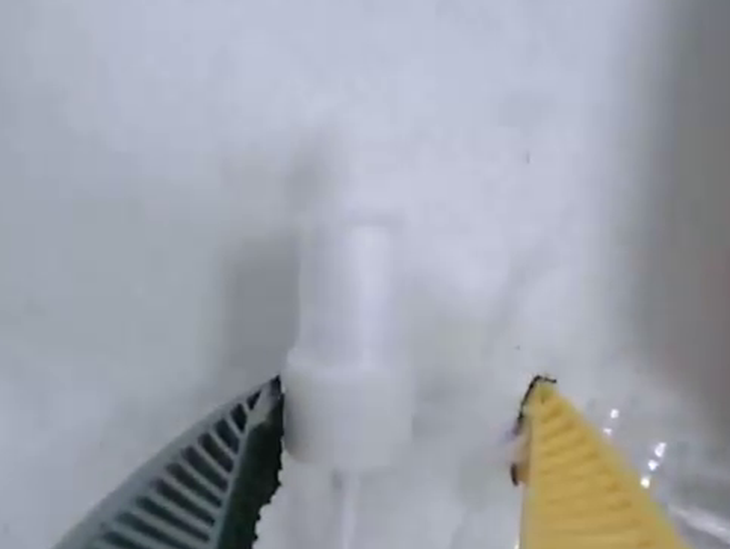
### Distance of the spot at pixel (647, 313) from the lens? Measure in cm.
approx. 14.0 cm

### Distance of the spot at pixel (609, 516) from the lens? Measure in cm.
approx. 9.3 cm

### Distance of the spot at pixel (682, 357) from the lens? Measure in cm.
approx. 14.1 cm

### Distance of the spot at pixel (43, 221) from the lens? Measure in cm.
approx. 13.5 cm

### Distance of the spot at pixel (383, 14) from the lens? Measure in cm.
approx. 13.4 cm

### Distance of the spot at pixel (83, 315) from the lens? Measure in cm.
approx. 13.6 cm

